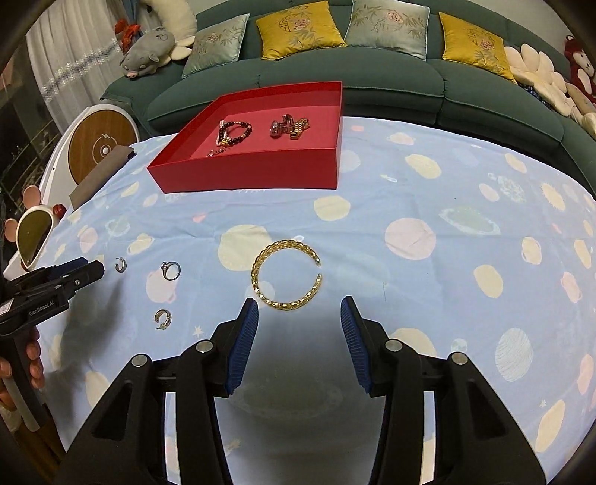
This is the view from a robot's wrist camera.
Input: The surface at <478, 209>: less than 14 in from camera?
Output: Yes.
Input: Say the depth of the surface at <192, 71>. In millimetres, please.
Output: ~978 mm.
